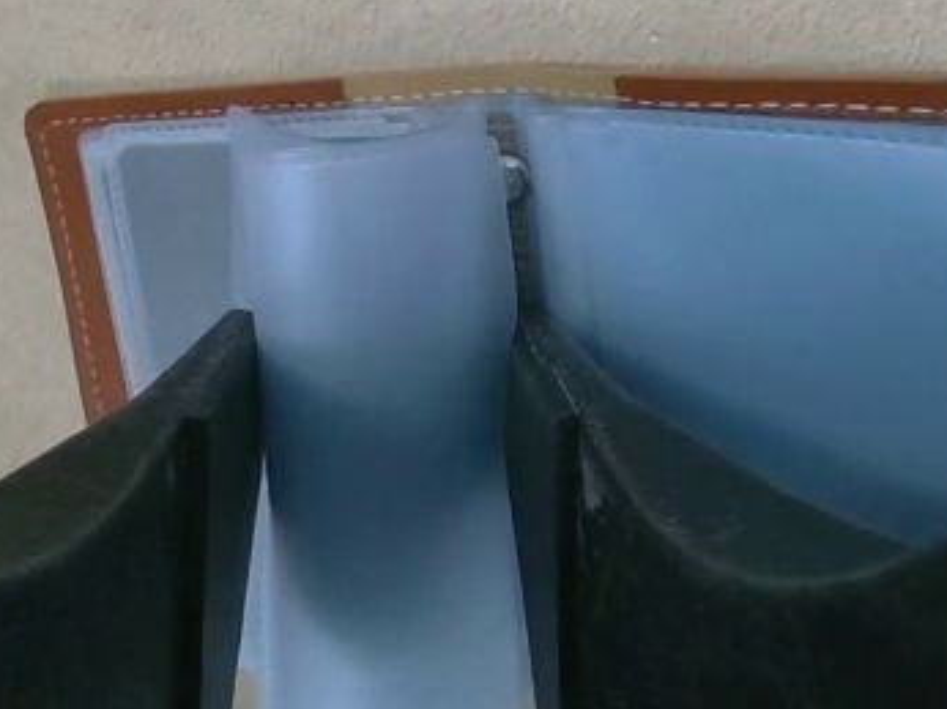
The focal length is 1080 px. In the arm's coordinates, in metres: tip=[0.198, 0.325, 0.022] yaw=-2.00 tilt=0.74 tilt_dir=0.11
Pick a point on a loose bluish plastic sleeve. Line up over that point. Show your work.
Loose bluish plastic sleeve: pixel (376, 537)
Going straight down, the gripper lands at: (385, 334)
Gap right in the image ≈ 0.005 m
Gap up in the image ≈ -0.024 m
Image right, in the arm's axes = (cos(yaw), sin(yaw)) = (cos(-2.00), sin(-2.00)) = (-0.416, -0.909)
Image up, in the arm's axes = (-sin(yaw), cos(yaw)) = (0.909, -0.416)
Move = gap right · image right + gap up · image up = 0.005 · (-0.416, -0.909) + (-0.024) · (0.909, -0.416) = (-0.024, 0.005) m
Target = tip + move = (0.198, 0.325) + (-0.024, 0.005) = (0.174, 0.330) m
Distance to move = √((-0.024)² + 0.005²) = 0.025 m
Lined up before moving (within 0.02 m)? 0.025 ≥ 0.02, so no
